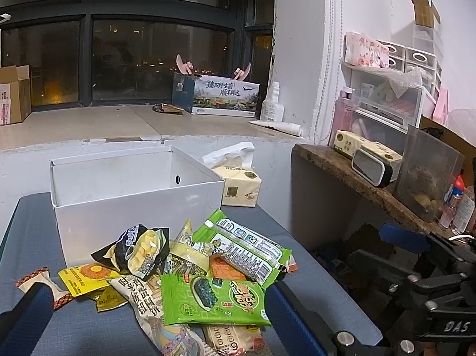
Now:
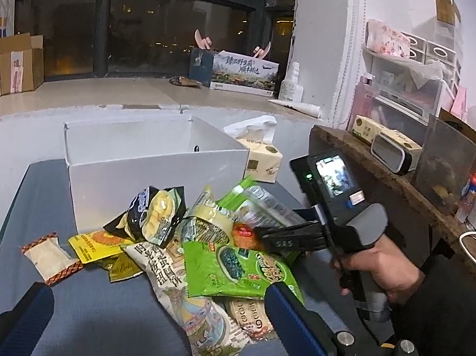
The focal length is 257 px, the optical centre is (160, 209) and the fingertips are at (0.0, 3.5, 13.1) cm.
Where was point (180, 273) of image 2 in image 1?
[158, 303]
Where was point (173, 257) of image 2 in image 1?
[153, 289]
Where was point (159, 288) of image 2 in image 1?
[141, 317]
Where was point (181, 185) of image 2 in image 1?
[167, 225]
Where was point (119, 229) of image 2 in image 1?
[106, 259]
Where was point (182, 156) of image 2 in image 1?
[162, 192]
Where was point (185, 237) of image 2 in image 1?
[164, 271]
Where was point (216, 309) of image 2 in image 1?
[190, 335]
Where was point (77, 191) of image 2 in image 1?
[64, 228]
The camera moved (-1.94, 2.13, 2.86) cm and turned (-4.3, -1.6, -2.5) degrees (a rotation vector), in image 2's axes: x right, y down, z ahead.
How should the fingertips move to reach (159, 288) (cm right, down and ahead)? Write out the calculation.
Same point in image 1: (141, 317)
Lens distortion: too large to triangulate
Estimated depth: about 26.7 cm
Right of the camera: about -0.1 cm
Down from the camera: about 8.5 cm
Offset = (right, down, depth) - fingertips = (-0.1, 8.5, 26.7) - (0.0, 3.5, 13.1) = (-0.1, 5.0, 13.6) cm
Would the fingertips close on that exact spot? no
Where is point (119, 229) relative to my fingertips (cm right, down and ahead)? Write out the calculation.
Same point in image 1: (106, 259)
Lens distortion: small
Without the rotation = (106, 259) rotated by (4.3, 1.6, 2.5) degrees = (112, 237)
Parallax in y = 237 - 229 = 8 px, too small to triangulate
Estimated depth: about 32.7 cm
Right of the camera = (x - centre x) * depth / focal length = (119 - 160) * 32.7 / 257 = -5.2 cm
Down from the camera = (y - centre y) * depth / focal length = (229 - 209) * 32.7 / 257 = 2.5 cm
Offset = (right, down, depth) - fingertips = (-5.2, 2.5, 32.7) - (0.0, 3.5, 13.1) = (-5.2, -1.0, 19.6) cm
Would the fingertips close on that exact spot? no
